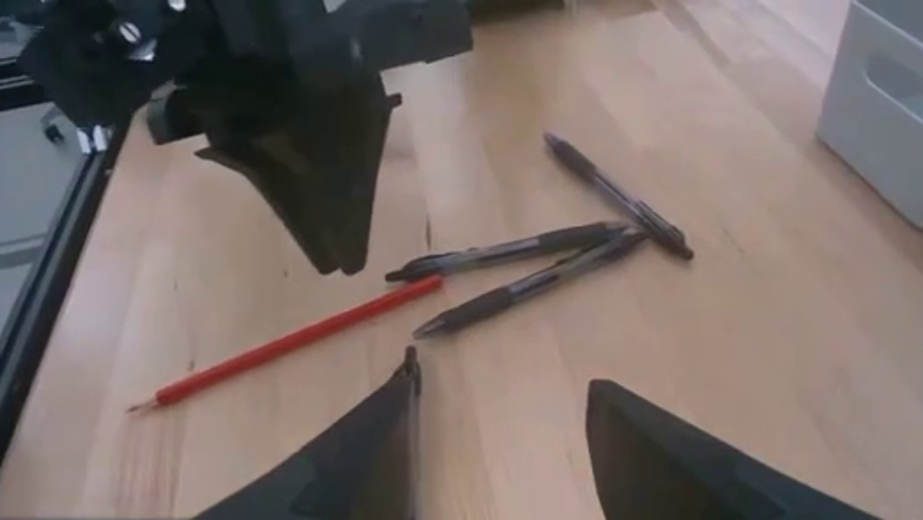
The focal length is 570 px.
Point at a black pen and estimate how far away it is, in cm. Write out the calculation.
Position in the image: (499, 299)
Opposite edges: (416, 337), (645, 234)
Span in pixels = √((645 − 416)² + (337 − 234)²) = 251 px
Real span ≈ 14.3 cm
Depth = focal length × real span ÷ span in pixels = 570 × 14.3 ÷ 251 = 32.5 cm
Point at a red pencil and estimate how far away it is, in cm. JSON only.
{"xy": [421, 289], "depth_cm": 31.9}
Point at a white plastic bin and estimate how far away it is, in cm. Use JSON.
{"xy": [920, 121], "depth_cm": 28.3}
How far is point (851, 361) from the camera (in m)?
0.262
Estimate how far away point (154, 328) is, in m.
0.332
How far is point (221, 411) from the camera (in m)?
0.288
